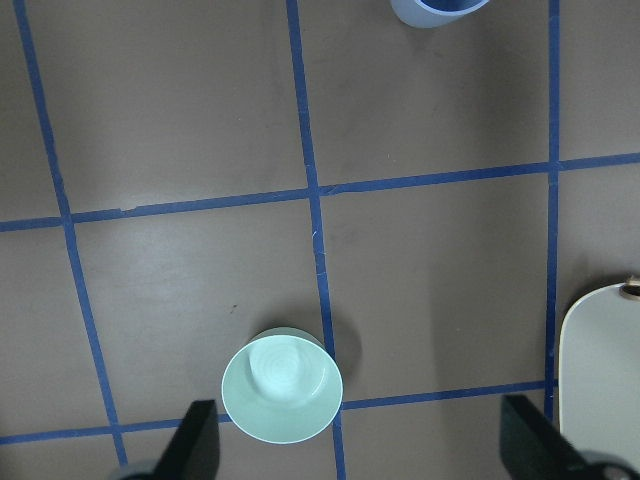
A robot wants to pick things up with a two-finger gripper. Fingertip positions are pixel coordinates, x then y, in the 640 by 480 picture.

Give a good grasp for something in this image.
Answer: [[217, 369], [252, 374]]

